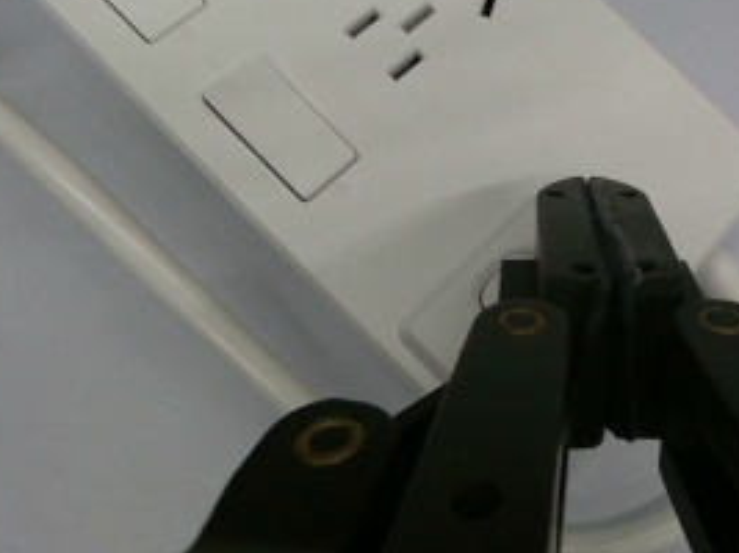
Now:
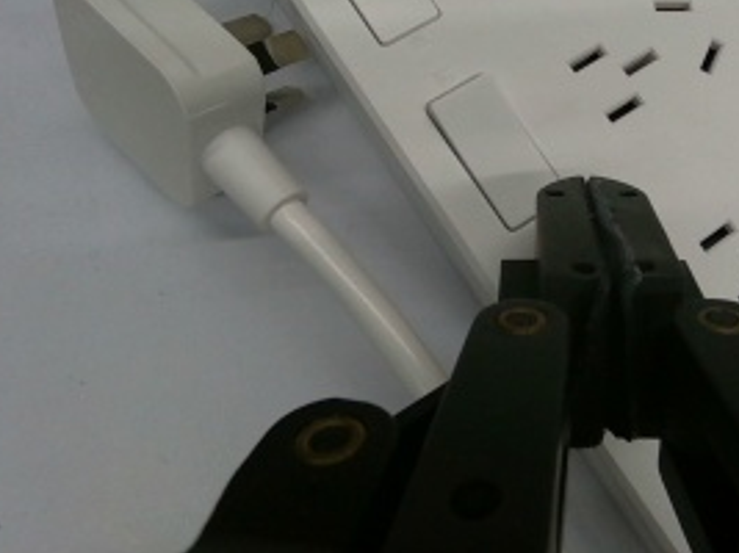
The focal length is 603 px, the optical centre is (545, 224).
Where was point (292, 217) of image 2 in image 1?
out of view
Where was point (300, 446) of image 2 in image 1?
on the gripper
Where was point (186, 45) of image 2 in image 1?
out of view
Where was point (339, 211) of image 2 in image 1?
[24, 82]
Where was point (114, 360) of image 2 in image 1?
out of view
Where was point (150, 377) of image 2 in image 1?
out of view
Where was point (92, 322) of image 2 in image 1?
out of view
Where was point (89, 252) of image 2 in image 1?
out of view
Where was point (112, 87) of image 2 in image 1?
out of view
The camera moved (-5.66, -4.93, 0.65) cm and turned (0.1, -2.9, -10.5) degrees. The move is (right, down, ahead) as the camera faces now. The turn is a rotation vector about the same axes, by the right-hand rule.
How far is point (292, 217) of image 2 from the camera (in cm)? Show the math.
Same point in image 1: out of view, so can't triangulate
Estimated depth ≈ 10.7 cm
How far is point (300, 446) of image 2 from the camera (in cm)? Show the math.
Same point in image 1: it moves with the camera, so can't triangulate
Estimated depth ≈ 5.8 cm
